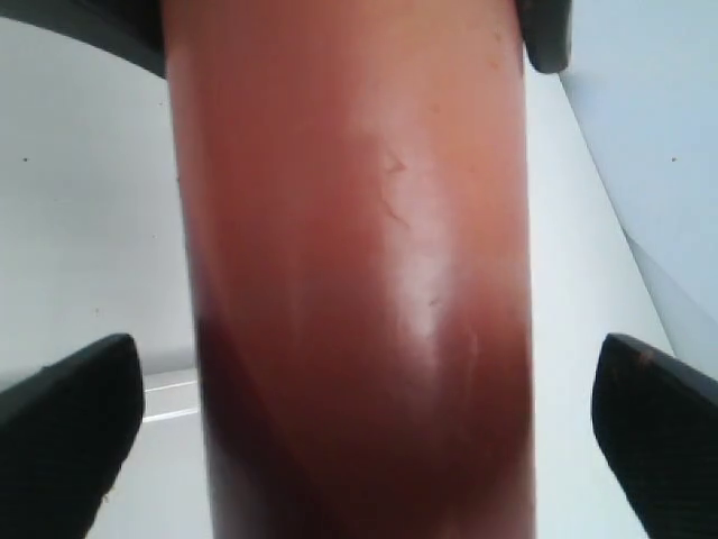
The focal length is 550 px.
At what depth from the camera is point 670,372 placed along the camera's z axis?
0.098m

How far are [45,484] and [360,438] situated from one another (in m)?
0.052

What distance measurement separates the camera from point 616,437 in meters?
0.111

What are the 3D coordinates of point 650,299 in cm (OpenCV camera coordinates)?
(25.3, 4.5, 48.5)

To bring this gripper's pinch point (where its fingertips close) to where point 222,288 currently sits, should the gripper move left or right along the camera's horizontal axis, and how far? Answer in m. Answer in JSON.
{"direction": "left", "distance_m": 0.024}

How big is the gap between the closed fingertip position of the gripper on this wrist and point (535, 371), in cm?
28.5

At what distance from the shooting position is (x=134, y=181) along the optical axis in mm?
281

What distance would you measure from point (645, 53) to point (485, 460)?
1.686 ft

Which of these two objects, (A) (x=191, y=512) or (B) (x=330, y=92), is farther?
(A) (x=191, y=512)

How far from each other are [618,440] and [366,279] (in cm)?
6.5

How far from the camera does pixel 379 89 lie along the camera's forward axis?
0.274 ft

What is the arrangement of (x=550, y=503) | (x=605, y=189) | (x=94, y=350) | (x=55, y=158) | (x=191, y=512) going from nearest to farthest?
1. (x=94, y=350)
2. (x=191, y=512)
3. (x=55, y=158)
4. (x=550, y=503)
5. (x=605, y=189)

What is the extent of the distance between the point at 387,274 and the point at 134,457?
191 millimetres

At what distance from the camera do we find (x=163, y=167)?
29.4 cm

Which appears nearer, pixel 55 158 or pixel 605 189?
pixel 55 158

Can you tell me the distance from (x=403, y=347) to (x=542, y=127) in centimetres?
47.4

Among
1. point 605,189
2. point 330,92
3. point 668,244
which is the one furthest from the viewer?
point 605,189

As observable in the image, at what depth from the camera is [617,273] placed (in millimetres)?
476

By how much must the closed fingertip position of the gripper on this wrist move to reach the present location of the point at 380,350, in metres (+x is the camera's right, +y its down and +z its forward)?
(0.002, -0.018, -0.034)

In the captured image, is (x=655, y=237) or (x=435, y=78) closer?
(x=435, y=78)

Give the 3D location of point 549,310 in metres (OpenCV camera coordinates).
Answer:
(0.140, 0.046, 0.409)

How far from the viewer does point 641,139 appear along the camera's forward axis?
49.7cm

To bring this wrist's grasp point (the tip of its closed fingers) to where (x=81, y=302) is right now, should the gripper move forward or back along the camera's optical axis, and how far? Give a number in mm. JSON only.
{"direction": "forward", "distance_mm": 124}

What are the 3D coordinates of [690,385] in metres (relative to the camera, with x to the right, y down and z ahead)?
(0.055, 0.023, 0.093)

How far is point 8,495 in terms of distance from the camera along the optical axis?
79mm

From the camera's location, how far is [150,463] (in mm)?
231
